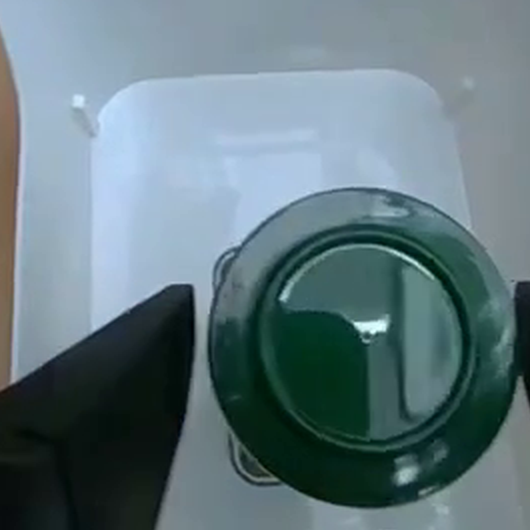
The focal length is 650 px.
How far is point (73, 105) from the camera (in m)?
0.192
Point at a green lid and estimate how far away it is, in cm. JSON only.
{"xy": [363, 333], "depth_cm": 8.9}
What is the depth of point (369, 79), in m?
0.227
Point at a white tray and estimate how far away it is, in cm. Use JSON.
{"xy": [231, 95], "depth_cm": 22.4}
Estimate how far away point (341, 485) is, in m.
0.085
